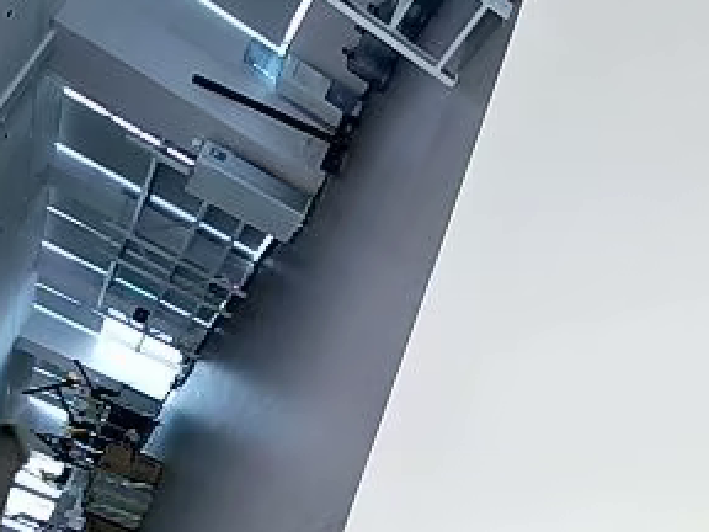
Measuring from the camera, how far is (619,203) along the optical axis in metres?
0.442

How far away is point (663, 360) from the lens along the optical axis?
30.0 cm

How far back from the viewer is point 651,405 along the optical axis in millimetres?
289

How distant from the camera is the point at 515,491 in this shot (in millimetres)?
351

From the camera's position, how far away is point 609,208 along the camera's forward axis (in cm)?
44.9

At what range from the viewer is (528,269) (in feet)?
1.699

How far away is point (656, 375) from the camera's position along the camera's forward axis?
300 millimetres
